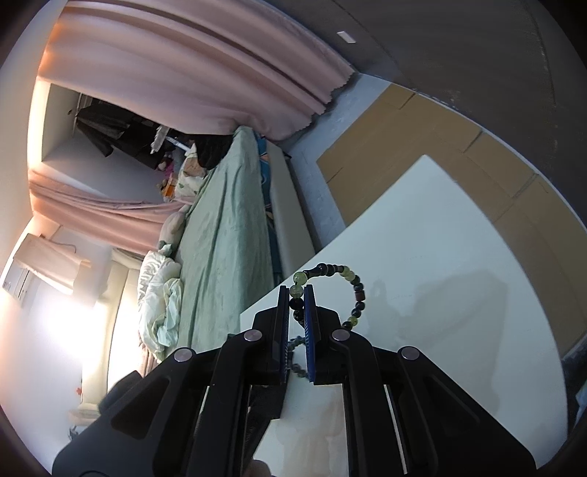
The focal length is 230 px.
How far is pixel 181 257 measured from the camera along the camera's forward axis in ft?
4.64

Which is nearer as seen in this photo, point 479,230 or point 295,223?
point 479,230

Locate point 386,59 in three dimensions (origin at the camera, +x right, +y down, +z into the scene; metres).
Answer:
(0.426, -0.808, 0.743)

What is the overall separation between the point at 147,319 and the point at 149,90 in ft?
4.72

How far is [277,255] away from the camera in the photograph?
0.76m

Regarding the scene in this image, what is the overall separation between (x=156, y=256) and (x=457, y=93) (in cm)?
199.3

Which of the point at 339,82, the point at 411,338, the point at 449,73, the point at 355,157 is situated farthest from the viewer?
the point at 339,82

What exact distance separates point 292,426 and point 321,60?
1662 millimetres

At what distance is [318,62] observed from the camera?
113.4 centimetres

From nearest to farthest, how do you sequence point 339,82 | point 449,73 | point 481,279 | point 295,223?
point 481,279 → point 449,73 → point 295,223 → point 339,82

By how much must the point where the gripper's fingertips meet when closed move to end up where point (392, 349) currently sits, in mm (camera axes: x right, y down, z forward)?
(97, 78, 59)

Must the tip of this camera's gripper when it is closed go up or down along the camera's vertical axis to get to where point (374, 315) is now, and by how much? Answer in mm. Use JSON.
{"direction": "down", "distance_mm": 51}

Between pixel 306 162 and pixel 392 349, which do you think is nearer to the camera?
pixel 392 349

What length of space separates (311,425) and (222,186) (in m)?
1.05

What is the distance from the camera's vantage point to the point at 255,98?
128.8 cm

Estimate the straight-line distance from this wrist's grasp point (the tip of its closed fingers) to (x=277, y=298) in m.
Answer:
0.26

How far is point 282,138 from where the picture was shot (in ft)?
5.35

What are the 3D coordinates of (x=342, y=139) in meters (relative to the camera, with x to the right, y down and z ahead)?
(0.278, -0.548, 1.197)

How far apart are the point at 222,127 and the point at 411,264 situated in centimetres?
144.6

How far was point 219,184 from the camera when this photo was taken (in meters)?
1.15

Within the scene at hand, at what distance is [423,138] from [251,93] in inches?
43.00

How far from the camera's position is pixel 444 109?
0.67m

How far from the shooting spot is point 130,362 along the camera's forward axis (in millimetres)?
1443

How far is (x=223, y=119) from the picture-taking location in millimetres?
1300

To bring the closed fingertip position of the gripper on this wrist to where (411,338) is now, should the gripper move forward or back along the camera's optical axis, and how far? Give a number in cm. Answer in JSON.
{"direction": "forward", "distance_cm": 5.0}

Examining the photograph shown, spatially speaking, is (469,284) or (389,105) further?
(389,105)

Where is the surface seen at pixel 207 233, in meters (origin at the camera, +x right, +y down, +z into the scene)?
(-0.389, -0.005, 0.966)
